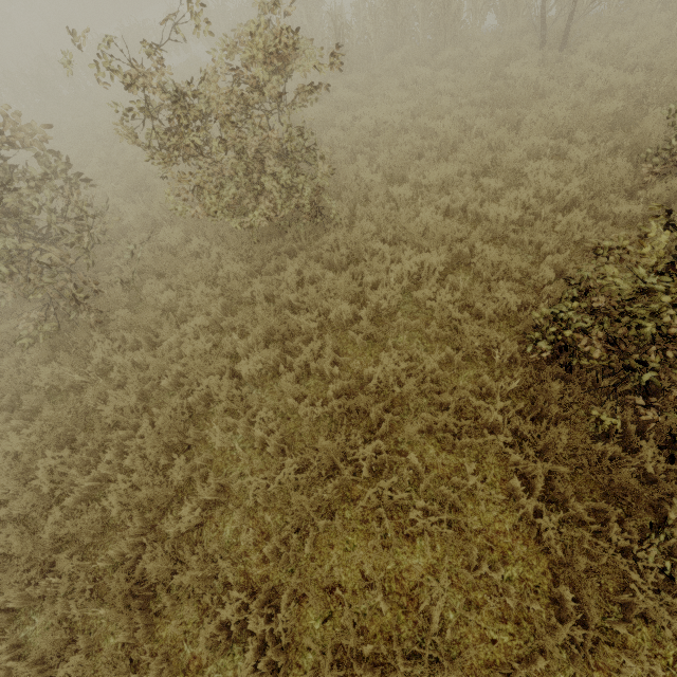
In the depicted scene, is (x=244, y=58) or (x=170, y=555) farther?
(x=244, y=58)

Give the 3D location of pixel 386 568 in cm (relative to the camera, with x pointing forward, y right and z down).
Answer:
(400, 57, 272)

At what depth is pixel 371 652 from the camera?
11.6 ft

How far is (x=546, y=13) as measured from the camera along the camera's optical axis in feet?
30.7

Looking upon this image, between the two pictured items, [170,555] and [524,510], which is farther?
[170,555]

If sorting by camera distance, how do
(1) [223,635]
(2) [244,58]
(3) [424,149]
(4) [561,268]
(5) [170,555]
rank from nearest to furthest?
(1) [223,635], (5) [170,555], (2) [244,58], (4) [561,268], (3) [424,149]

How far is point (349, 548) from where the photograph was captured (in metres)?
4.18

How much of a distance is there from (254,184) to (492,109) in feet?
24.4

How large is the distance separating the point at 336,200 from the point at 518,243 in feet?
13.8

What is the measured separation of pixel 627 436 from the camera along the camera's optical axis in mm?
4188

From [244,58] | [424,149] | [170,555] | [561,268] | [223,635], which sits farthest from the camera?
[424,149]

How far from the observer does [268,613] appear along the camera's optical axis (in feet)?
12.1

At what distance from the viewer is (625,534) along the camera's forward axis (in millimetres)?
3508

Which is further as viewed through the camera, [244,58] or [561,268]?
[561,268]

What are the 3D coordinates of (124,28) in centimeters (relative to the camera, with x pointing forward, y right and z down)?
(1738, -1100, -1594)

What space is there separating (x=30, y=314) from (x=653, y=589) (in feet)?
32.8

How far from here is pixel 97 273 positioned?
8.02 m

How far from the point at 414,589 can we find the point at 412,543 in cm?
45

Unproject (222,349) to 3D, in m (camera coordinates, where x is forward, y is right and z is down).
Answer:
(6.12, -2.10, 0.20)

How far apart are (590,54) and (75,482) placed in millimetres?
15087

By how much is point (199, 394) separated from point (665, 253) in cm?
635

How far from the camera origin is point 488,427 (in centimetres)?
467

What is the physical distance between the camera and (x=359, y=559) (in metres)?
4.11
